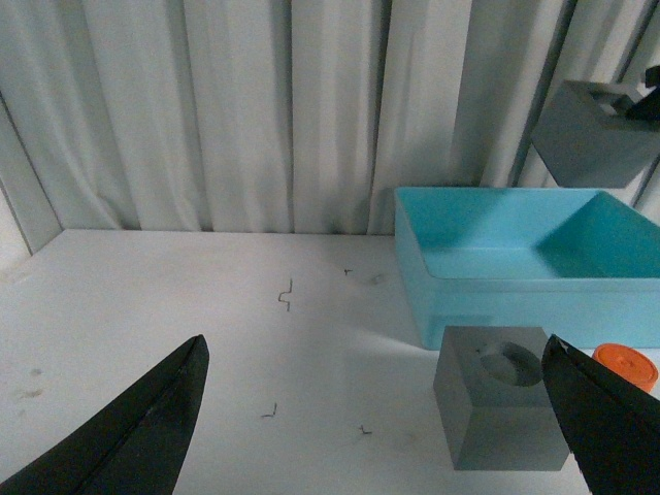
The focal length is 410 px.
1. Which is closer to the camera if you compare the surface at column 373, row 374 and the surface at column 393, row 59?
The surface at column 373, row 374
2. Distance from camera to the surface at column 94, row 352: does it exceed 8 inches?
Yes
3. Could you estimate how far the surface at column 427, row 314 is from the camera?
17.0 inches
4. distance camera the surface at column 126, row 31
19.5 inches
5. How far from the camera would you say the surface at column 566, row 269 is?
23.8 inches
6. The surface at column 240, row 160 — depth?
23.8 inches
